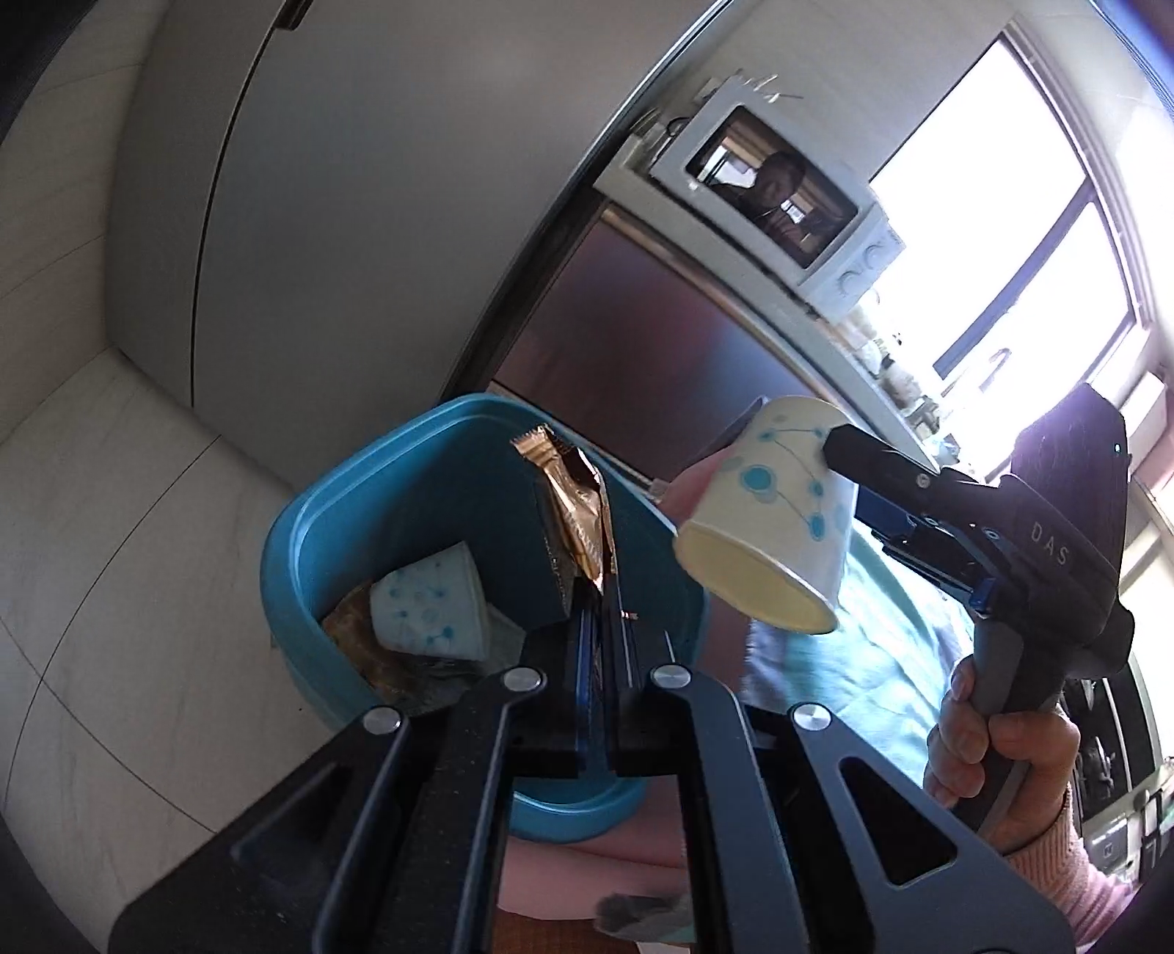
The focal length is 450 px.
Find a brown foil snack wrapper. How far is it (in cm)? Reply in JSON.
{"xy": [577, 488], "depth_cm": 11.9}
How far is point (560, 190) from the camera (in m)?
0.394
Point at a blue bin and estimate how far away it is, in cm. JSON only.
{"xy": [446, 478], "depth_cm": 24.5}
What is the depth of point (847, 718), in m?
0.171
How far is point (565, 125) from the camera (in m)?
0.346
